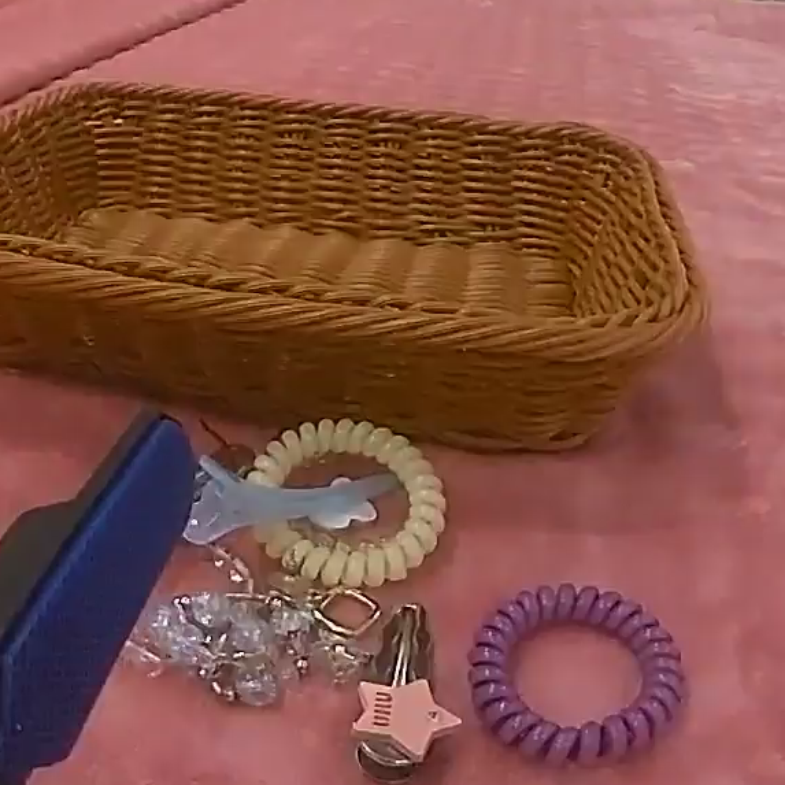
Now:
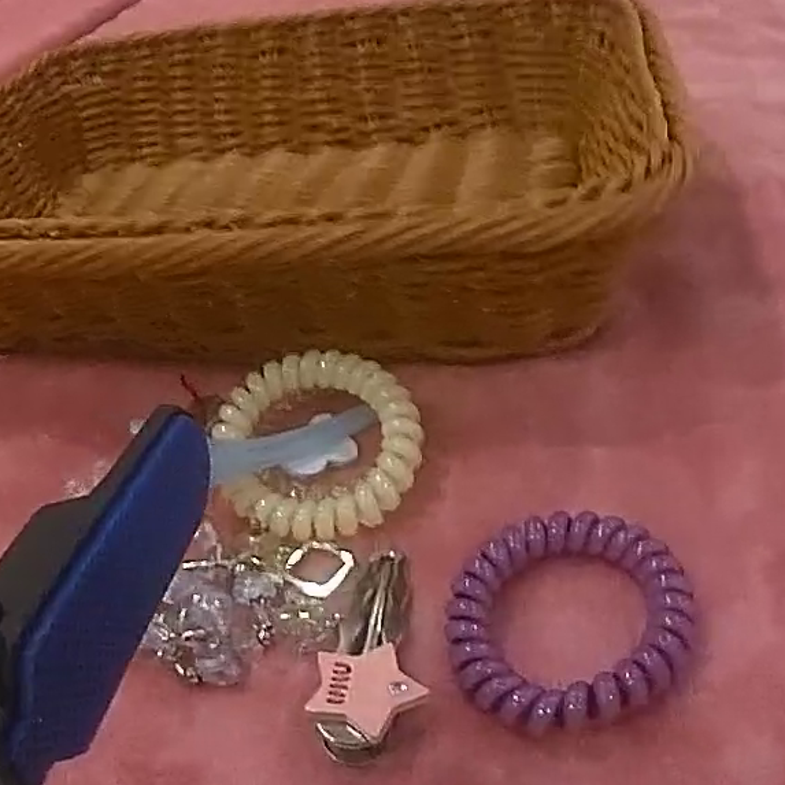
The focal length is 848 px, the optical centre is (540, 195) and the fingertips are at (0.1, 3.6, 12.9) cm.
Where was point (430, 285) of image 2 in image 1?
[469, 378]
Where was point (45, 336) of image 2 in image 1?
[62, 358]
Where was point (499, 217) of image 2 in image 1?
[550, 329]
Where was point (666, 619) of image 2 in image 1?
[661, 677]
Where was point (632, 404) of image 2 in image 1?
[619, 503]
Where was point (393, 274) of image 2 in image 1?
[439, 363]
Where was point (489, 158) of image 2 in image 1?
[492, 270]
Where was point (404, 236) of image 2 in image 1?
[464, 332]
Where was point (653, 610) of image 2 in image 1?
[648, 670]
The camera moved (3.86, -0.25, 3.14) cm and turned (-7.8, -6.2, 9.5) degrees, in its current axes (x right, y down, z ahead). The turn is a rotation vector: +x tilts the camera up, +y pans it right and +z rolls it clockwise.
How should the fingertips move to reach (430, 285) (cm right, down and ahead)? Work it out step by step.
Match in image 1: (469, 378)
Lens distortion: small
With the camera's turn undone = (469, 378) rotated by (7.8, 6.2, -9.5) degrees = (582, 262)
Parallax in x = 582 - 430 = 152 px
Pixels from centre = 582 - 540 = 42 px
Depth = (focal length * move right - pixels from centre * move ahead) / parallax = (848 * 3.86 - 42 * 3.14) / 152 = (3273.28 - 131.88) / 152 = 3141.4 / 152 = 20.7 cm
Right of the camera = (x - centre x) * depth / focal length = (430 - 540) * 20.7 / 848 = -2.7 cm
Down from the camera = (y - centre y) * depth / focal length = (285 - 195) * 20.7 / 848 = 2.2 cm
Offset = (right, down, depth) - fingertips = (-2.7, 2.2, 20.7) - (0.1, 3.6, 12.9) = (-2.8, -1.4, 7.8) cm
Is that point where the fingertips would close? no
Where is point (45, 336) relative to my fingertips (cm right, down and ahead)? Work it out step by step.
Match in image 1: (62, 358)
Lens distortion: too large to triangulate
Estimated depth ~ 23.9 cm
Right of the camera ~ -16.1 cm
Down from the camera ~ 4.6 cm
Offset = (right, down, depth) - fingertips = (-16.1, 4.6, 23.9) - (0.1, 3.6, 12.9) = (-16.2, 1.0, 11.0) cm
Is that point where the fingertips would close? no
